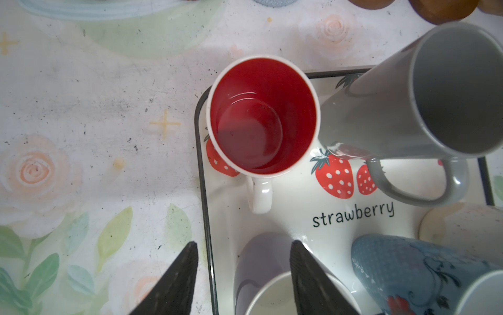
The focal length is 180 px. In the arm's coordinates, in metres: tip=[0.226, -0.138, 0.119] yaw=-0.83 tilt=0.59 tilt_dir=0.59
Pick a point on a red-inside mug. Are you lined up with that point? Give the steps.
Red-inside mug: at (268, 125)
Going straight down, the gripper lands at: (234, 212)
Offset right in the image ~ 0.040 m
Offset up in the image ~ 0.092 m
Image right, in the arm's axes = (cos(yaw), sin(yaw)) = (cos(-0.83), sin(-0.83)) = (0.675, -0.738)
Image up, in the arm's axes = (-sin(yaw), cos(yaw)) = (0.738, 0.675)
Move = offset right * image right + offset up * image up = 0.040 * (0.675, -0.738) + 0.092 * (0.738, 0.675) = (0.095, 0.033) m
Target = tip + move = (0.226, -0.138) + (0.095, 0.033) = (0.321, -0.105) m
Distance to move = sqrt(0.095**2 + 0.033**2) = 0.101 m
Lined up (within 0.02 m)? 0.101 >= 0.02, so no
